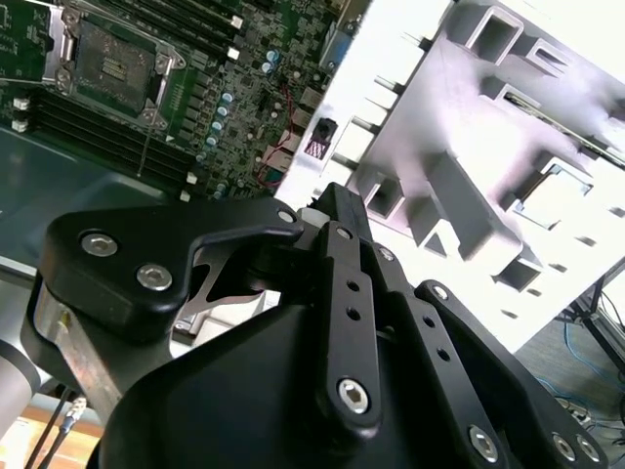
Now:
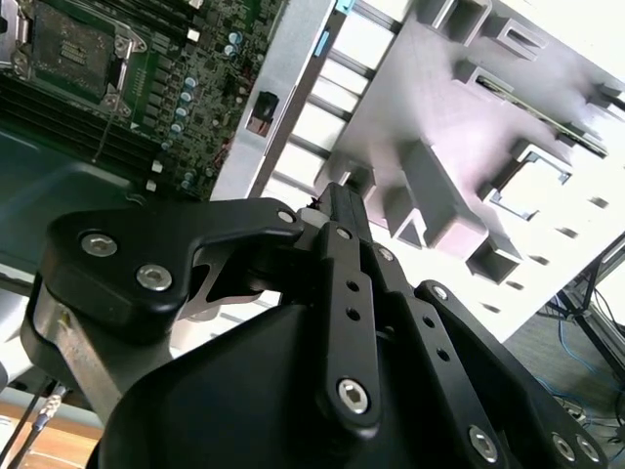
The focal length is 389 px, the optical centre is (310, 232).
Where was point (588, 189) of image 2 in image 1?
[608, 199]
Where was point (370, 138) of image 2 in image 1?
[398, 150]
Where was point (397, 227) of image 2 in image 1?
[424, 236]
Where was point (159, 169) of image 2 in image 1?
[194, 181]
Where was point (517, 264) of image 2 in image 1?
[538, 272]
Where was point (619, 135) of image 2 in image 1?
out of view
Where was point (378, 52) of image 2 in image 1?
[408, 68]
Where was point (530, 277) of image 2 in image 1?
[548, 284]
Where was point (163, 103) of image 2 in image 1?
[199, 117]
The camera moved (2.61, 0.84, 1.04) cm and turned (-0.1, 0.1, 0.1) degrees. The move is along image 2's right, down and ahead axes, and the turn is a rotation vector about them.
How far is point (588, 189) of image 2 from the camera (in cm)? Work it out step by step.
Same point in image 1: (608, 199)
Lens distortion: small
Without the rotation = (608, 199) rotated by (0.1, -0.1, -0.1) degrees = (607, 198)
Shift in x = 607 − 588 = 19 px
Pixels from centre = 607 − 310 = 297 px
Depth = (focal length × move right − pixels from centre × move ahead) / shift = (389 × 2.61 − 297 × 1.04) / 19 = (1015.29 − 308.88) / 19 = 706.41 / 19 = 37.2 cm
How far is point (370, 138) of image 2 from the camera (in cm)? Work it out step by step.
Same point in image 1: (398, 150)
Lens distortion: small
Without the rotation = (398, 150) rotated by (0.1, -0.1, -0.1) degrees = (397, 149)
Shift in x = 397 − 370 = 27 px
Pixels from centre = 397 − 310 = 87 px
Depth = (focal length × move right − pixels from centre × move ahead) / shift = (389 × 2.61 − 87 × 1.04) / 27 = (1015.29 − 90.48) / 27 = 924.81 / 27 = 34.3 cm
